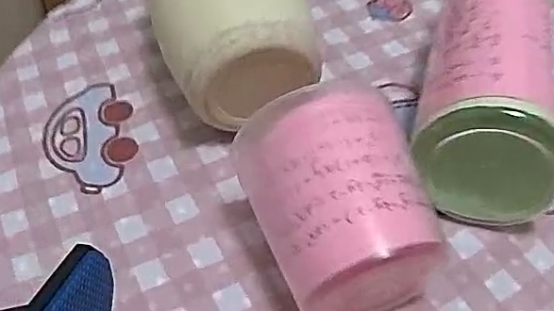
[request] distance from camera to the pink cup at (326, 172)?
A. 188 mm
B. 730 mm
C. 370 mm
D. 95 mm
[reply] A
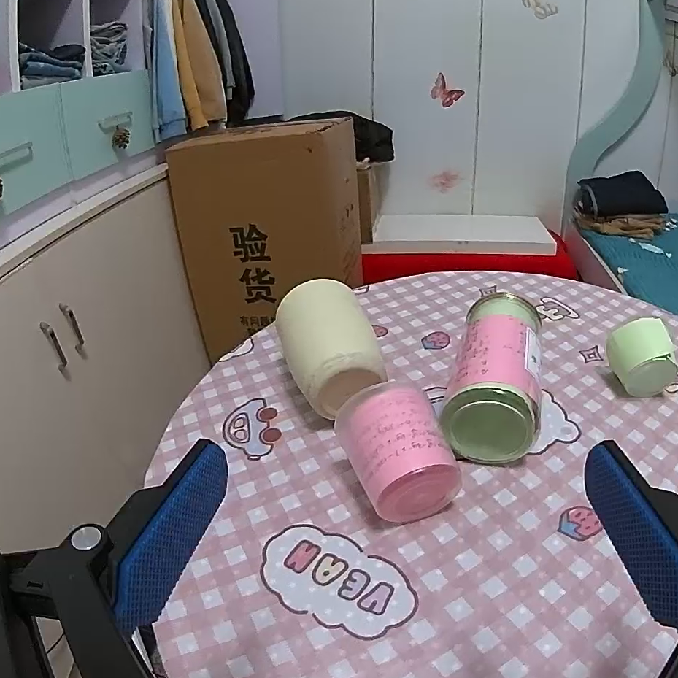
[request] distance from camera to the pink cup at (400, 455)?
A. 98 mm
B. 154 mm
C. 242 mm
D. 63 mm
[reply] C
